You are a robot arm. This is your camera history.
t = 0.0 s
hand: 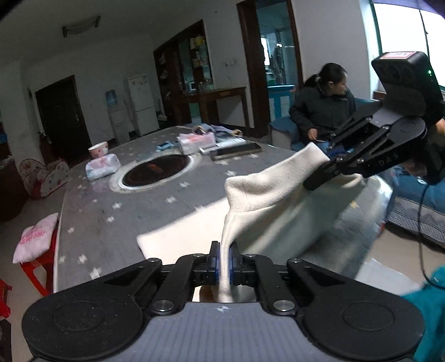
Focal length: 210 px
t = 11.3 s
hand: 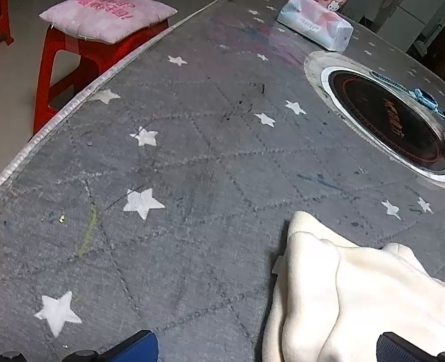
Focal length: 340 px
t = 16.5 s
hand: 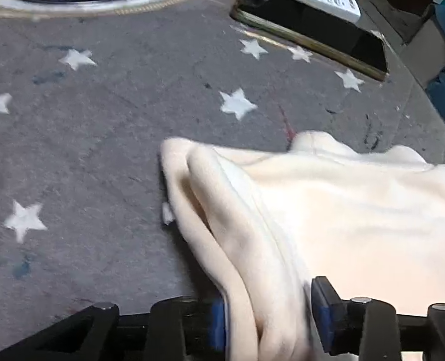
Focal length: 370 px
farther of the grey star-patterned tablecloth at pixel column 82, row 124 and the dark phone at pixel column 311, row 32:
dark phone
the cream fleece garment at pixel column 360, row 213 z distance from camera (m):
0.195
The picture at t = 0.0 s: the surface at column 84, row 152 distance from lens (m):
3.874
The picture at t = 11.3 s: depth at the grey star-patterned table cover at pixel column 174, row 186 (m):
0.233
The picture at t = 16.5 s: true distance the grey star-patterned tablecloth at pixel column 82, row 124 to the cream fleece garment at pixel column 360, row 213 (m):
0.171
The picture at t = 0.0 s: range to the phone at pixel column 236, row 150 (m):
0.625
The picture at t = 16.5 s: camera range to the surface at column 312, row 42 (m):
0.314
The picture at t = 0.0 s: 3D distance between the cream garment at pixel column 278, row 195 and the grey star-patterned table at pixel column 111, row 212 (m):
0.422
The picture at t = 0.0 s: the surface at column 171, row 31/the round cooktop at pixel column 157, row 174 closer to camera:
round cooktop at pixel column 157, row 174
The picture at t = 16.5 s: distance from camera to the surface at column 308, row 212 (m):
0.185
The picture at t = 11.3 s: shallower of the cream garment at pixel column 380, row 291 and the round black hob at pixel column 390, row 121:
cream garment
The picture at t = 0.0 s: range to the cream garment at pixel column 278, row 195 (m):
0.168
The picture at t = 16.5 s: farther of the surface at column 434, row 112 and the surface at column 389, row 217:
surface at column 434, row 112
